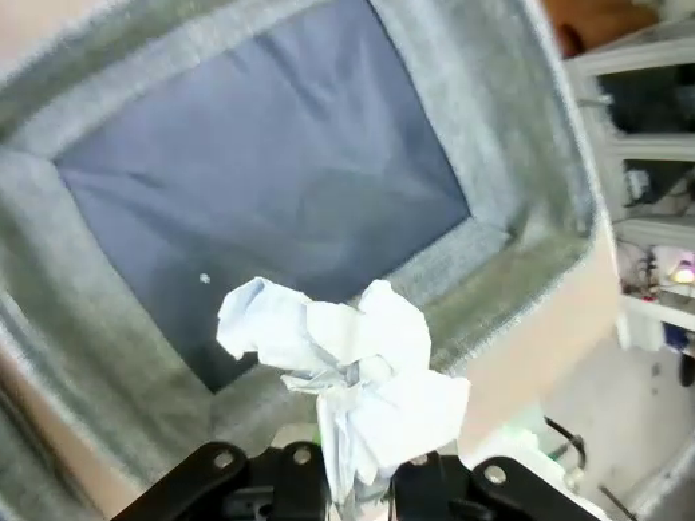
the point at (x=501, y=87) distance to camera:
27 centimetres.
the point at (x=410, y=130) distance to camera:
29 centimetres.
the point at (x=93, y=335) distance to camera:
23 centimetres.
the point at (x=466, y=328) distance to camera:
26 centimetres.
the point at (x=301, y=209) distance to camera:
27 centimetres.
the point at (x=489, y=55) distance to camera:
27 centimetres.
